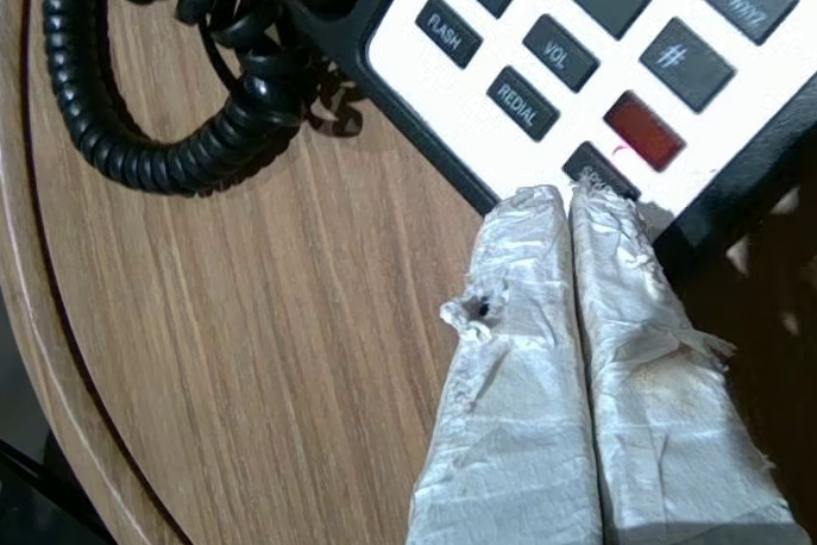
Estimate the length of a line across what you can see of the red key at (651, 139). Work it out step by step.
Real span ≈ 1.5 cm
Opposite edges: (615, 104), (673, 160)
Span in the image = √((673 - 615)² + (160 - 104)²) = 81 px
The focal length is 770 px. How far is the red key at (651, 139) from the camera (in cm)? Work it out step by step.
Distance = focal length · real span / span in the image = 770 · 1.5 / 81 = 14.3 cm
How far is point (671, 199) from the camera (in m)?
0.143
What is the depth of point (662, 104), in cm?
14.0
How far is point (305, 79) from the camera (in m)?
0.190
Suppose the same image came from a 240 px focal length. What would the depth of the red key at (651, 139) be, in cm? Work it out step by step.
Distance = focal length · real span / span in the image = 240 · 1.5 / 81 = 4.4 cm
